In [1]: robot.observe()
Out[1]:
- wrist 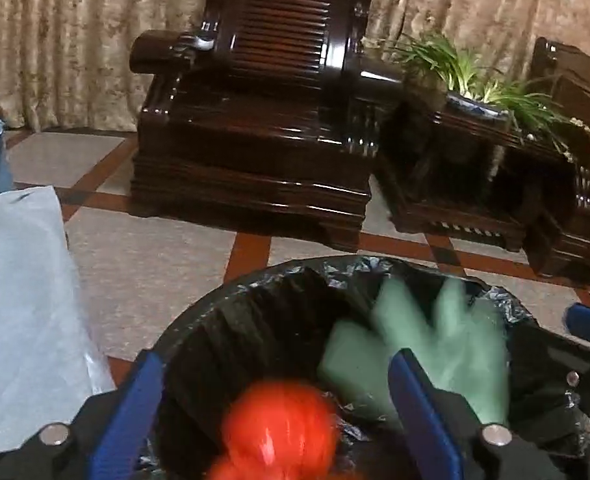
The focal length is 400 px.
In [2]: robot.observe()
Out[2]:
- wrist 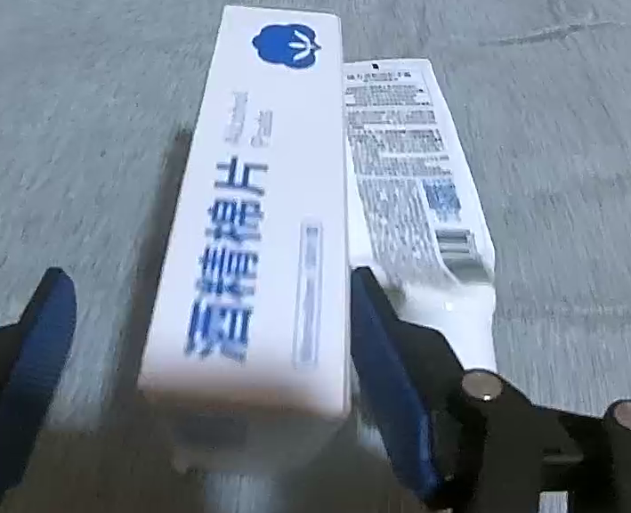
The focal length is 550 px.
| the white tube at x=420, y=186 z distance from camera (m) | 0.16 |
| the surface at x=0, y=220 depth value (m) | 0.15 |
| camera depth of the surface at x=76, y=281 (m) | 0.14 |
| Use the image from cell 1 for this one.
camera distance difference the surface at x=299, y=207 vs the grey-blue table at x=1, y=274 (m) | 0.97 |
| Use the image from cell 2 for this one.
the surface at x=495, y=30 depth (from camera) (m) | 0.23 |
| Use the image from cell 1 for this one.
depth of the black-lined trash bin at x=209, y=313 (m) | 0.30 |
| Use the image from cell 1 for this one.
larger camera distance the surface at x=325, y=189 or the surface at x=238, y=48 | surface at x=238, y=48 |
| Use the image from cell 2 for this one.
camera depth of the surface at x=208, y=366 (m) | 0.08 |
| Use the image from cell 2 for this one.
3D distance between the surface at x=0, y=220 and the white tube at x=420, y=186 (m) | 0.13 |
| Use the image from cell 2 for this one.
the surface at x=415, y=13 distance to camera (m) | 0.23 |
